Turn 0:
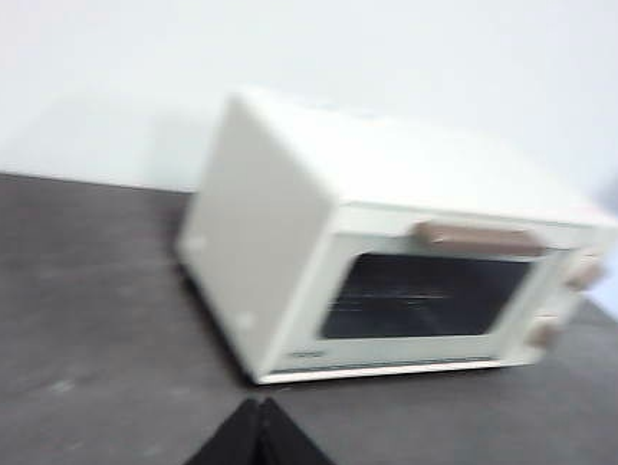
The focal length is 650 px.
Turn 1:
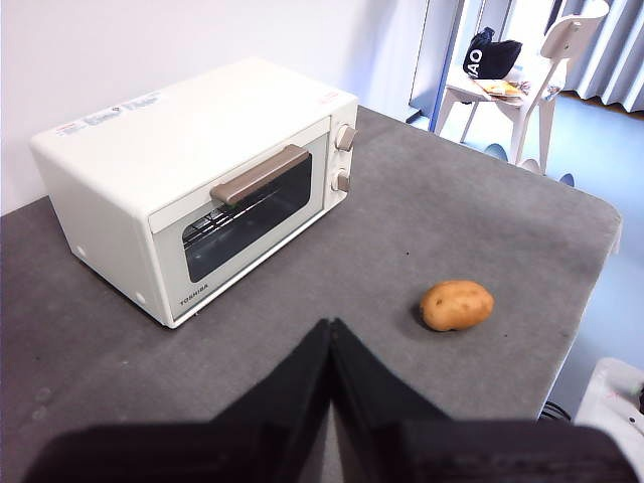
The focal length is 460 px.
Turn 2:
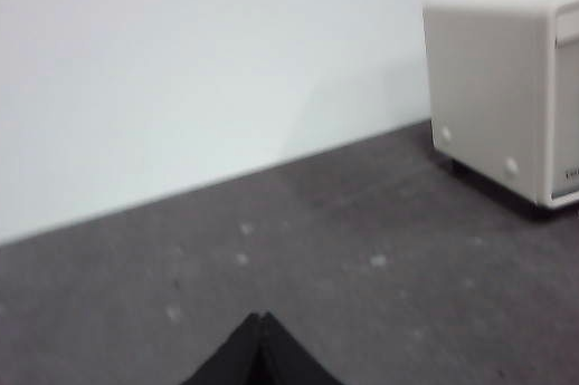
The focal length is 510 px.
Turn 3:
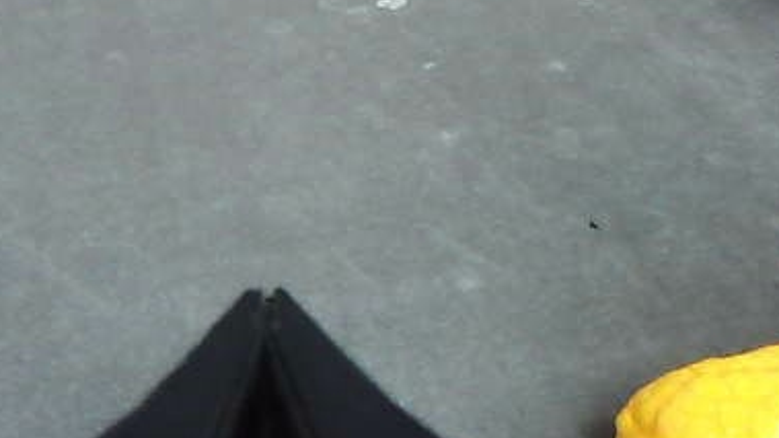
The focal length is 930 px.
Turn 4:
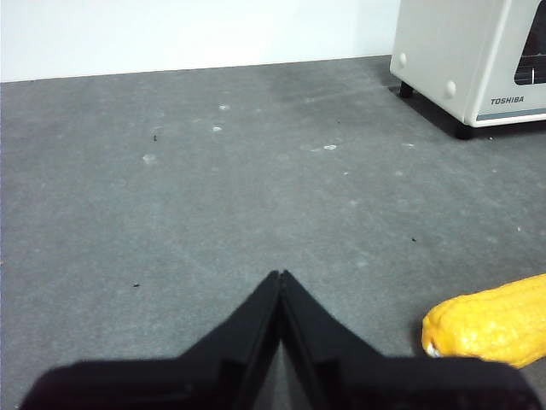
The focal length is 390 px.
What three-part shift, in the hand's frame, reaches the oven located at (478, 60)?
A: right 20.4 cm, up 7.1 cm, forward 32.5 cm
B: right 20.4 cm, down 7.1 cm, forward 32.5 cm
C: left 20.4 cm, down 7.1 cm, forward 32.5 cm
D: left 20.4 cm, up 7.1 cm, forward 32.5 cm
A
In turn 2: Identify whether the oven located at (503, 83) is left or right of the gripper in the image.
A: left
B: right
B
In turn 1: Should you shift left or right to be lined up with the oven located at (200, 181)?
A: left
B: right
A
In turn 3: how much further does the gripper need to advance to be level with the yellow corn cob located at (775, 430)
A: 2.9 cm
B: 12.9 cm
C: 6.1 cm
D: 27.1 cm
C
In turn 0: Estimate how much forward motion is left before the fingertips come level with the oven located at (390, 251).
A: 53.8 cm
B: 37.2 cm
B
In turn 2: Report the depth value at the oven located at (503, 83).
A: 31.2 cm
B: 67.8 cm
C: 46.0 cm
C
